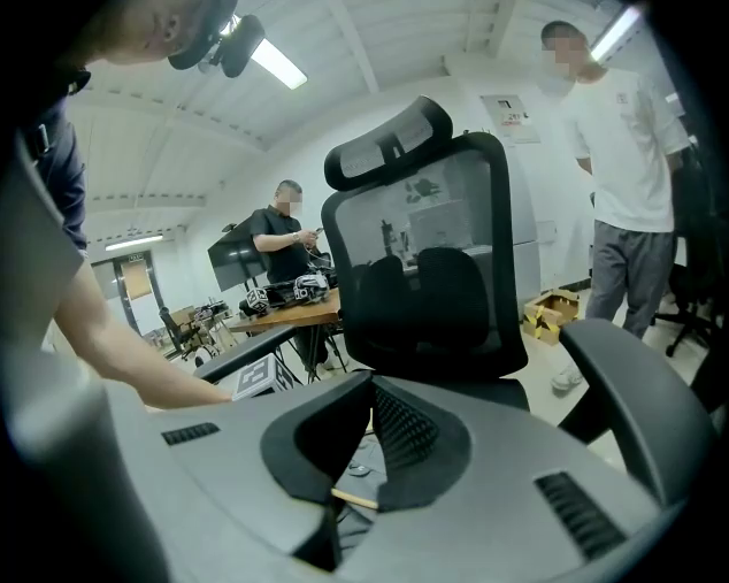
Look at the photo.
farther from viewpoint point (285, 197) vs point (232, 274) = Point (232, 274).
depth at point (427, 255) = 14.9 inches.
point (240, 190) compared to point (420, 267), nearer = Point (420, 267).
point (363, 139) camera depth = 15.7 inches.
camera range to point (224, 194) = 88.6 inches.
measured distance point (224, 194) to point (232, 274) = 59.2 inches.
